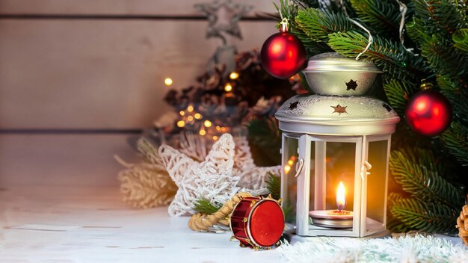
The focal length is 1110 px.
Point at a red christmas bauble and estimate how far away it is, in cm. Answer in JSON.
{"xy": [428, 113], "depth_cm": 124.0}
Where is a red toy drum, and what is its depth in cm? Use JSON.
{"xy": [257, 222], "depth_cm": 125.9}
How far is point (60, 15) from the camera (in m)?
1.88
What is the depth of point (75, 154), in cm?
188.4
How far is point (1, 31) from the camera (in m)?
1.88
